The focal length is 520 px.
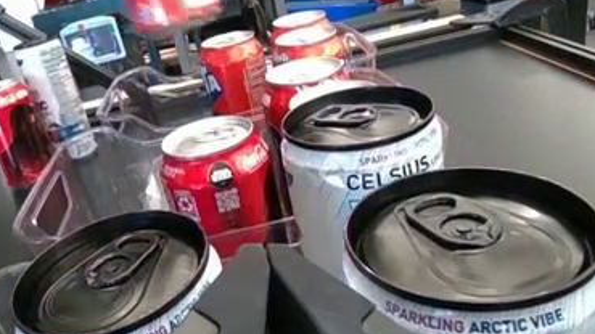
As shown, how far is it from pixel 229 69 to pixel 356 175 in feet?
0.97

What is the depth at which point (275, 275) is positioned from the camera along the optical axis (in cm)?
8.9

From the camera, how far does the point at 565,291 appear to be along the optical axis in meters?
0.10

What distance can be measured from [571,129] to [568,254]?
444 millimetres

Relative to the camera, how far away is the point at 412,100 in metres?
0.20

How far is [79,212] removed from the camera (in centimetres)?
38.3

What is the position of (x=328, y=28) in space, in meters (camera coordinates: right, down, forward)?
(0.025, -0.121, 0.464)

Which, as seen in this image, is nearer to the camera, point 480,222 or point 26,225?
point 480,222

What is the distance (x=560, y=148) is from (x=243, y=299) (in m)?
0.47

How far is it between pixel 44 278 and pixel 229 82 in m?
0.33

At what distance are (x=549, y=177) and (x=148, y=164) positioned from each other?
12.87 inches

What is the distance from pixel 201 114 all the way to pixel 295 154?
565 millimetres

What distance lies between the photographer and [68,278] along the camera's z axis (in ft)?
0.43

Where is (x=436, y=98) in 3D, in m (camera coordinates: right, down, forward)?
(0.159, -0.080, 0.640)

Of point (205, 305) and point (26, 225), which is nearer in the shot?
point (205, 305)

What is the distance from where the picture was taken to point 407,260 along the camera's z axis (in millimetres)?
121

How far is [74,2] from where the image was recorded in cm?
308.8

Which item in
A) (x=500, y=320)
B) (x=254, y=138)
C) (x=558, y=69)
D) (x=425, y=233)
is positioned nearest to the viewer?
(x=500, y=320)

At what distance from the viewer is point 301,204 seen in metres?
0.19

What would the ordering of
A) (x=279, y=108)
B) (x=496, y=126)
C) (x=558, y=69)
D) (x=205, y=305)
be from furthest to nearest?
(x=558, y=69) > (x=496, y=126) > (x=279, y=108) > (x=205, y=305)

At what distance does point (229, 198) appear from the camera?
27.9 cm

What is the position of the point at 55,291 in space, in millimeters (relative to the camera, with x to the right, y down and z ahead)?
(-63, 33, 128)

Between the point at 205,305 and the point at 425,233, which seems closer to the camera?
the point at 205,305
